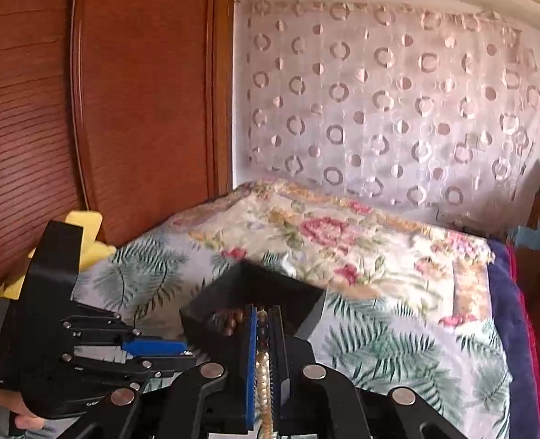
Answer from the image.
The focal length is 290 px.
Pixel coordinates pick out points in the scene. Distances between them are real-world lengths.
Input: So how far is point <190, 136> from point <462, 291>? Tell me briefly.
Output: Just about 1315 millimetres.
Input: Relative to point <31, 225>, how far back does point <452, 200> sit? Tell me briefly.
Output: Roughly 1048 millimetres farther from the camera.
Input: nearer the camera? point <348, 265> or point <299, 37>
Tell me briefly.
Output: Should be point <348, 265>.
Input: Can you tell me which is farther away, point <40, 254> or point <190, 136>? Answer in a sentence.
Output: Point <190, 136> is further away.
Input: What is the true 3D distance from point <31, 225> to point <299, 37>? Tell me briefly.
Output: Roughly 2050 millimetres.
